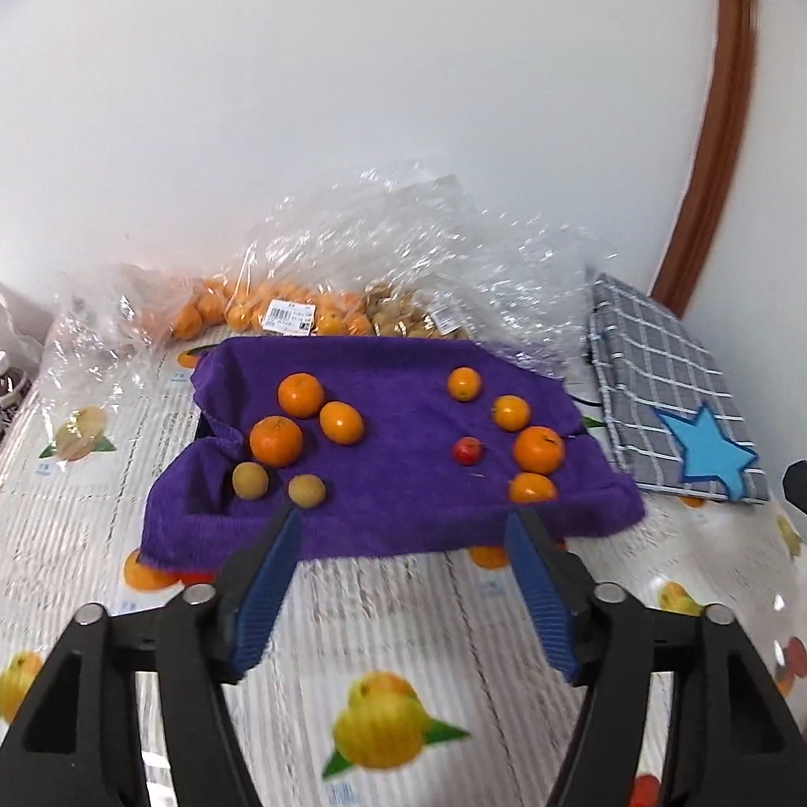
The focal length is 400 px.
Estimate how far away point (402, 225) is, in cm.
44.9
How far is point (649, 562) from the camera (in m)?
0.28
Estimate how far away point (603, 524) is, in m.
0.29
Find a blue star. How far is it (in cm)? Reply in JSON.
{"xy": [710, 454], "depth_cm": 35.9}
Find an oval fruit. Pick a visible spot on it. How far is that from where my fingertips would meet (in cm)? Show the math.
Where the fingertips would meet: pixel (403, 514), depth ≈ 13.1 cm
Oval fruit: pixel (274, 439), depth ≈ 28.6 cm
Ahead = object depth − fingertip depth = 28.6 − 13.1 = 15.5 cm
Right of the fingertips ≈ -9.6 cm
Down from the fingertips ≈ -1.3 cm
Distance = √(ahead² + right² + down²) = √(15.5² + (-9.6)² + (-1.3)²) = 18.3 cm
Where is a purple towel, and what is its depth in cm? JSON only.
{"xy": [397, 492], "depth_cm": 30.2}
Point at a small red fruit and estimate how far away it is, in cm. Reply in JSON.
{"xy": [467, 451], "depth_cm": 32.2}
